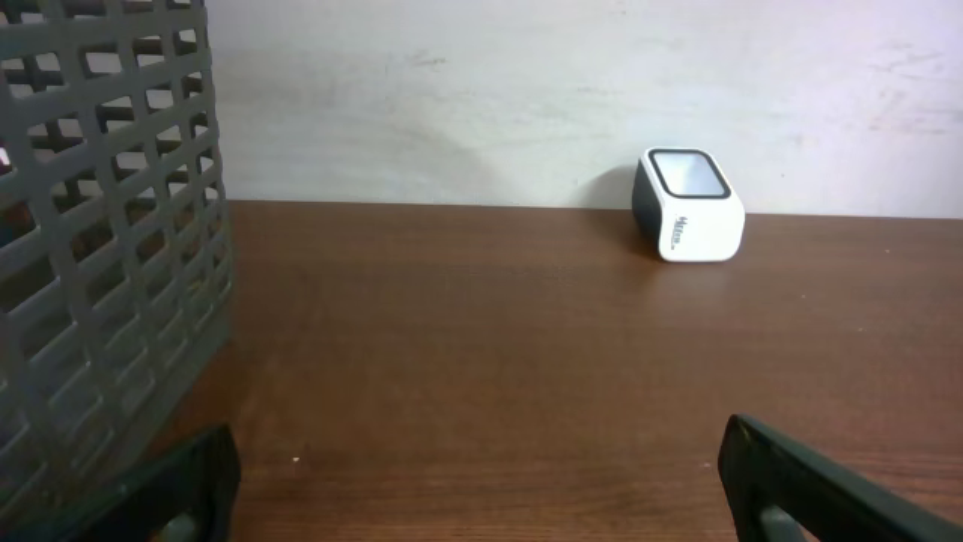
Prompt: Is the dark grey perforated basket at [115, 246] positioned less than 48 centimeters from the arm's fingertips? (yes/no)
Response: yes

